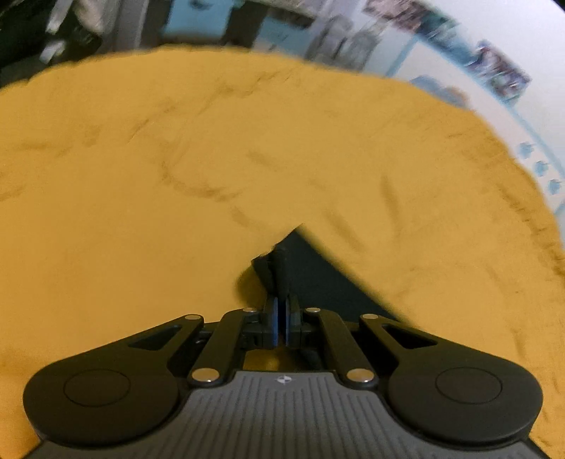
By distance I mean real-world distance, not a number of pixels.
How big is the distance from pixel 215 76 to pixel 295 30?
1.674 meters

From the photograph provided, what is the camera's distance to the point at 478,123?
37.58 inches

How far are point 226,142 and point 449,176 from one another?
1.910 feet

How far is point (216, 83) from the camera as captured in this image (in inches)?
13.14

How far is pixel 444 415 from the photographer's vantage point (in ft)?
0.129

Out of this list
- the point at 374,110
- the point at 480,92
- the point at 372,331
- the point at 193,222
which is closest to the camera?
the point at 372,331

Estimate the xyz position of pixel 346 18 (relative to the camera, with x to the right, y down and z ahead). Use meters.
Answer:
(0.499, -1.736, 1.509)

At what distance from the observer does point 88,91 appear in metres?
0.226

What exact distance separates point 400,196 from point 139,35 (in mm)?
1858

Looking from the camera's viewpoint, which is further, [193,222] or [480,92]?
[480,92]

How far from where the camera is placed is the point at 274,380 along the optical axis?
0.059 m

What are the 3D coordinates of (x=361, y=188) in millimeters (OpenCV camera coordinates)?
(105, -64, 344)

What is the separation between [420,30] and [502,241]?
5.300ft

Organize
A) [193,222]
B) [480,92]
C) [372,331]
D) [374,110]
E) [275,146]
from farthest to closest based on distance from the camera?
[480,92], [374,110], [275,146], [193,222], [372,331]

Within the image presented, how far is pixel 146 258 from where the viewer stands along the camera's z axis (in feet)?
0.559

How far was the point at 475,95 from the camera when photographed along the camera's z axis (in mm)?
1114

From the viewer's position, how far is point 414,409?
0.143ft

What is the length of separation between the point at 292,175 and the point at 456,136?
98.4 centimetres

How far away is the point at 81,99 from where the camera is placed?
0.706 ft

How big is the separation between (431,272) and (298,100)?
0.349m

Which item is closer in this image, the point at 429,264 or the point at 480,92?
the point at 429,264

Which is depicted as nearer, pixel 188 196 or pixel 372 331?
pixel 372 331

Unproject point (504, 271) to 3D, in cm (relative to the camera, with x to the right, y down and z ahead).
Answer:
(49.0, 7.9, 42.4)
